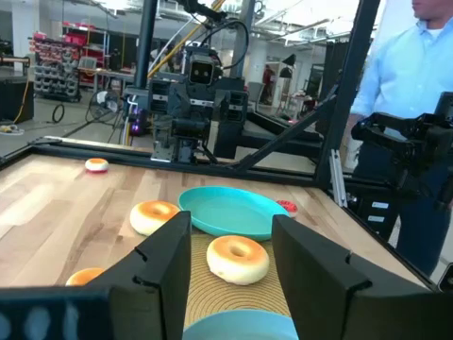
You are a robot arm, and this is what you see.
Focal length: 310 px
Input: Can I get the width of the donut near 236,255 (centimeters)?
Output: Roughly 6.9cm.
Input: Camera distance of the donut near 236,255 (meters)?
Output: Roughly 0.362m.
